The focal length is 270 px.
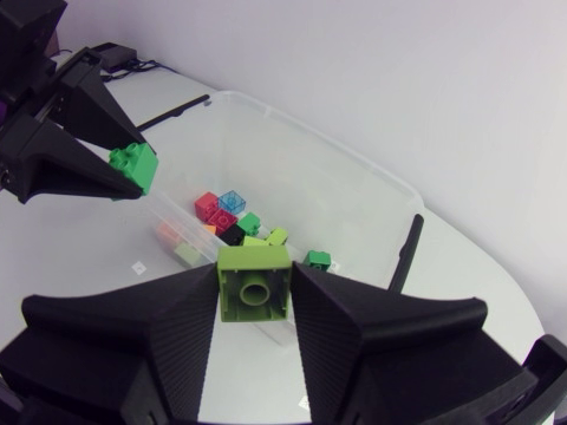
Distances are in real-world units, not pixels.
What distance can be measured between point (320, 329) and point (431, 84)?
496 millimetres

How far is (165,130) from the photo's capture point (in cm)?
26.2

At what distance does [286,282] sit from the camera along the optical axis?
109 millimetres

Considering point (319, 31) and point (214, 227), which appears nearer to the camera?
point (214, 227)

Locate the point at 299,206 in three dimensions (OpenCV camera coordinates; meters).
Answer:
(0.021, -0.009, 0.360)

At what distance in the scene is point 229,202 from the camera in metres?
0.399

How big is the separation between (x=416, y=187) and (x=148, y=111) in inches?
25.46

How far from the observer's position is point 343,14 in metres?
0.396

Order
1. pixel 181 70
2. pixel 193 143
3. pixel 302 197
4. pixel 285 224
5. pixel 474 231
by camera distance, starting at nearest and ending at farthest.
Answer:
1. pixel 193 143
2. pixel 302 197
3. pixel 285 224
4. pixel 474 231
5. pixel 181 70

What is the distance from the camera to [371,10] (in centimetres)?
36.3

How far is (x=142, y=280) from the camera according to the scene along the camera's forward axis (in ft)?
1.038

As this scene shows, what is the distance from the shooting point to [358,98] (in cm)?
49.8

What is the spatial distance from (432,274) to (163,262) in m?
0.446

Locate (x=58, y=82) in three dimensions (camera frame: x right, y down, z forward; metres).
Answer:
(-0.142, -0.083, 0.111)

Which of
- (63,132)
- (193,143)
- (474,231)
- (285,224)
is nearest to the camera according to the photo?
(63,132)

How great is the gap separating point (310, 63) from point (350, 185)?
345mm

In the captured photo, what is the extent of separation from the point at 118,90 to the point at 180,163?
533 millimetres

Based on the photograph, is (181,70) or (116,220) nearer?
(116,220)

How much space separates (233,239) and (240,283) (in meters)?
0.245

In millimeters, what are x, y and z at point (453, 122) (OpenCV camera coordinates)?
(324, -163, 413)

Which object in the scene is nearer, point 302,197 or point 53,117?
point 53,117

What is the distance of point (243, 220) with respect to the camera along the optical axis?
373 mm

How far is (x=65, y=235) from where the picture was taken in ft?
1.046
